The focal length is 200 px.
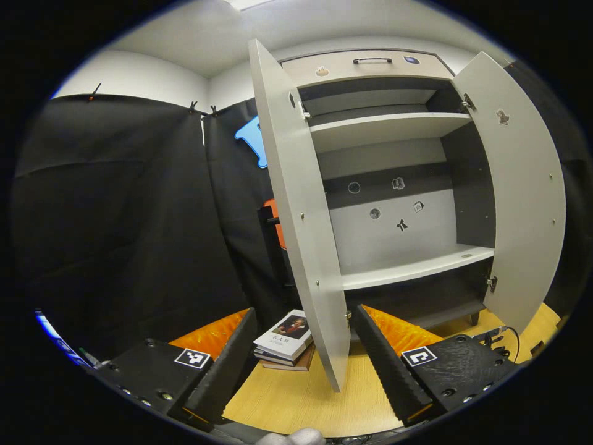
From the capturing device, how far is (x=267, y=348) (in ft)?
1.638

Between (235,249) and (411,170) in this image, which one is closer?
(411,170)

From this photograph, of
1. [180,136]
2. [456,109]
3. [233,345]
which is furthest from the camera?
[180,136]

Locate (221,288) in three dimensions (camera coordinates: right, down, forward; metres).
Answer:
(-0.378, 0.368, 0.886)

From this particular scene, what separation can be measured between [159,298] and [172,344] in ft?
2.552

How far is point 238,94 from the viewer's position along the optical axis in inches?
39.56

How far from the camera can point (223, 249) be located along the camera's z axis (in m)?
0.943

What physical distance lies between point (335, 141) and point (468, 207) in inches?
19.30

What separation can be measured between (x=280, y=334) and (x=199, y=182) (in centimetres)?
85.7

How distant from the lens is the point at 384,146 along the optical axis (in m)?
0.568

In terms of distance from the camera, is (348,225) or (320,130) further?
(348,225)

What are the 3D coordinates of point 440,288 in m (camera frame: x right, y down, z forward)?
(0.539, 0.284, 0.561)

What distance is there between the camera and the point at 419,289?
0.609 m

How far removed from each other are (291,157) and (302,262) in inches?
5.56

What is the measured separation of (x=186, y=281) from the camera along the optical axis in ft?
2.462

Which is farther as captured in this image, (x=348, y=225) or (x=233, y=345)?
(x=348, y=225)

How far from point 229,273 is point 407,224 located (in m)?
0.846

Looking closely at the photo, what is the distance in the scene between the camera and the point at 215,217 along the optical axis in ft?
3.129

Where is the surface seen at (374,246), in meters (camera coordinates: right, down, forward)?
(0.257, 0.090, 0.613)

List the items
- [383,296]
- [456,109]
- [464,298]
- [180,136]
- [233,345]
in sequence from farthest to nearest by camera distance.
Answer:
[180,136], [383,296], [464,298], [456,109], [233,345]

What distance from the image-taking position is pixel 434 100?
1.414ft

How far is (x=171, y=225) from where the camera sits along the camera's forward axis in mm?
746

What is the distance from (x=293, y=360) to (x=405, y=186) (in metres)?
0.728
